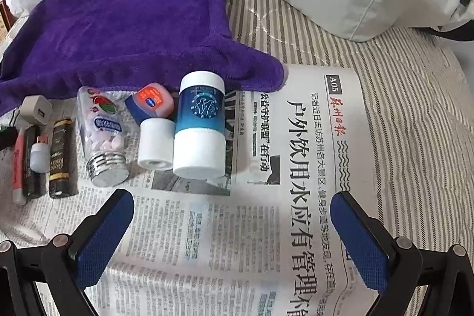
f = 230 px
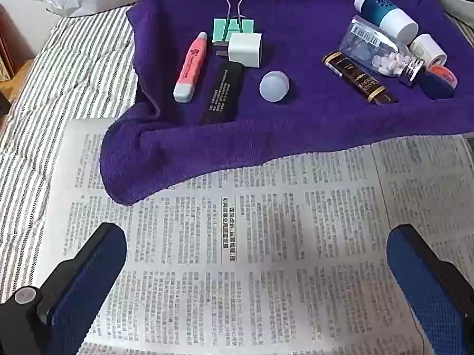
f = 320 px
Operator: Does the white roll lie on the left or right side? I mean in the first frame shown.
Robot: Left.
